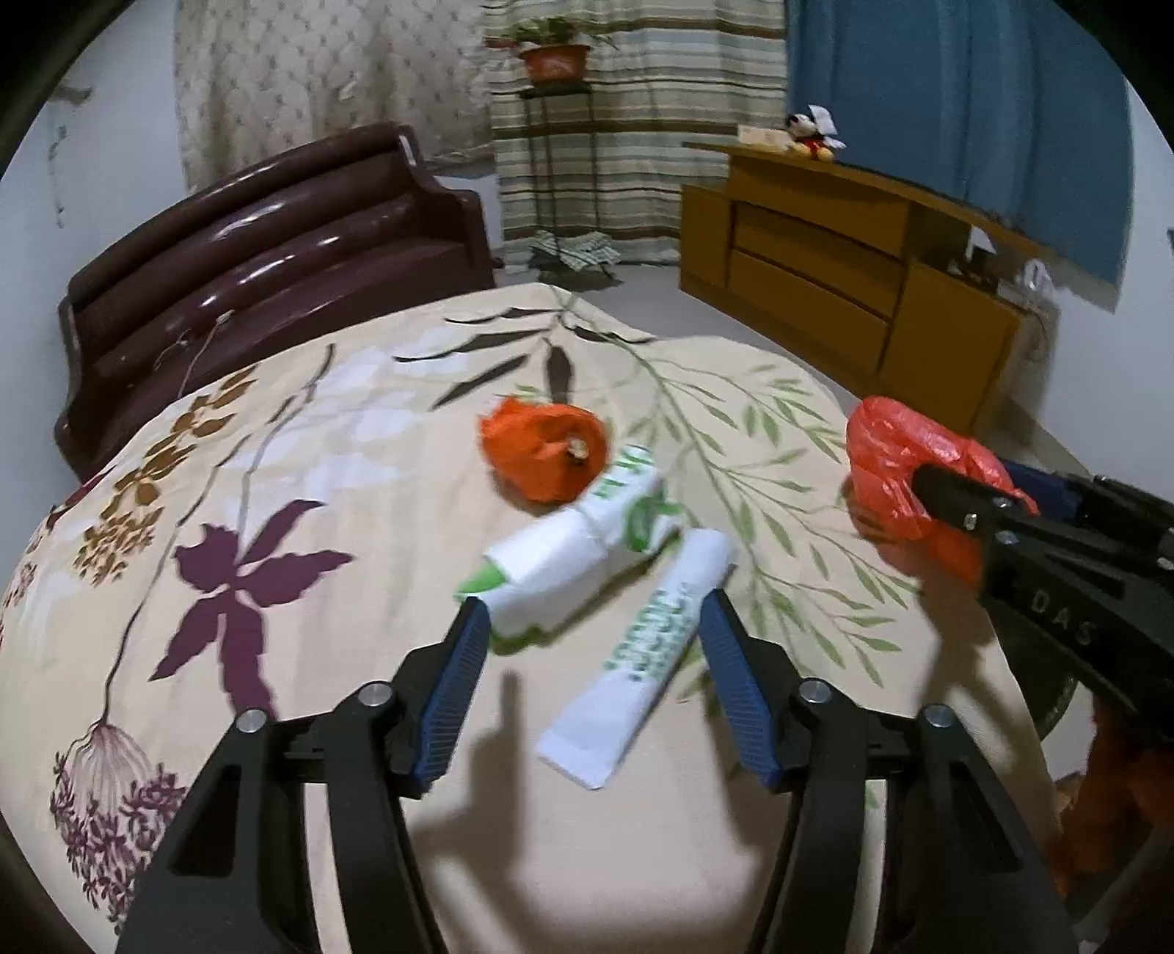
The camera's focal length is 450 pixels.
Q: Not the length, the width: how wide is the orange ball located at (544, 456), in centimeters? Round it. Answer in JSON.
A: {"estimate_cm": 5}
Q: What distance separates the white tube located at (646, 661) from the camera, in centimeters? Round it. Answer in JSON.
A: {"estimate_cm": 13}
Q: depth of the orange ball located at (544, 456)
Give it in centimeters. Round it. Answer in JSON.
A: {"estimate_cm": 17}
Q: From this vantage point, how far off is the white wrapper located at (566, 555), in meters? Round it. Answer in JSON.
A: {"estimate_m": 0.14}
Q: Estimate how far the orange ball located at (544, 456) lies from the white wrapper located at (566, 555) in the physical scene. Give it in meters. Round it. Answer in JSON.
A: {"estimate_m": 0.04}
